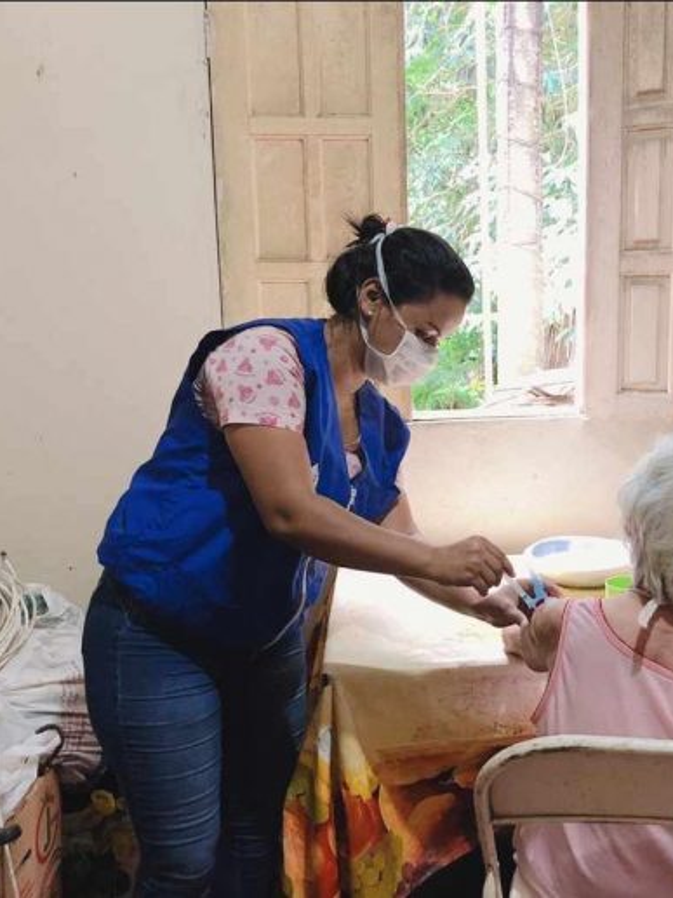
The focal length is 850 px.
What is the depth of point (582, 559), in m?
1.854
